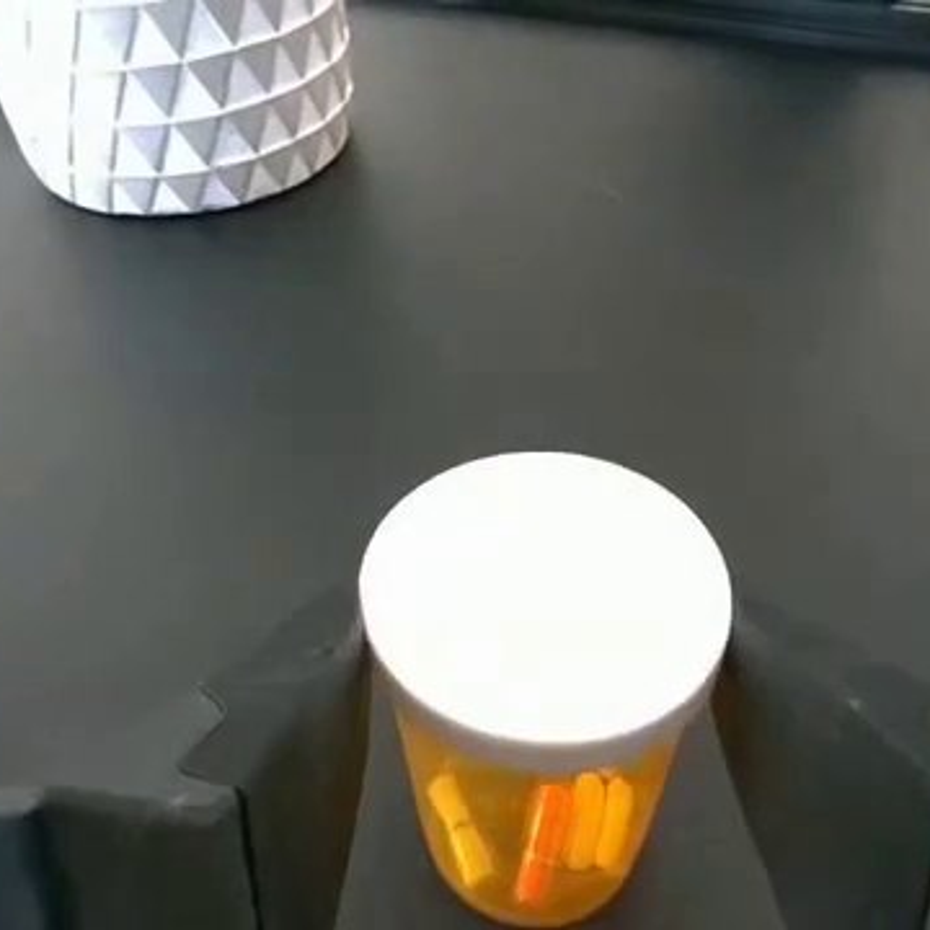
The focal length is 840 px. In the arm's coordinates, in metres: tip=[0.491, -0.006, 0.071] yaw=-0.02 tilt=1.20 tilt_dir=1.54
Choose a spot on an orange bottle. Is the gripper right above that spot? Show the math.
Orange bottle: at (541, 678)
Where the gripper would land: (541, 619)
Gap right in the picture: about -0.003 m
Gap up in the picture: about -0.018 m
Picture right, in the arm's axes = (cos(yaw), sin(yaw)) = (cos(-0.02), sin(-0.02)) = (1.000, -0.020)
Picture up, in the arm's axes = (-sin(yaw), cos(yaw)) = (0.020, 1.000)
Move = gap right * picture right + gap up * picture up = -0.003 * (1.000, -0.020) + (-0.018) * (0.020, 1.000) = (-0.003, -0.018) m
Goal = tip + move = (0.491, -0.006) + (-0.003, -0.018) = (0.488, -0.024) m
Length of the move = sqrt((-0.003)^2 + (-0.018)^2) = 0.018 m
Lined up (within 0.02 m)? 0.018 < 0.02, so yes
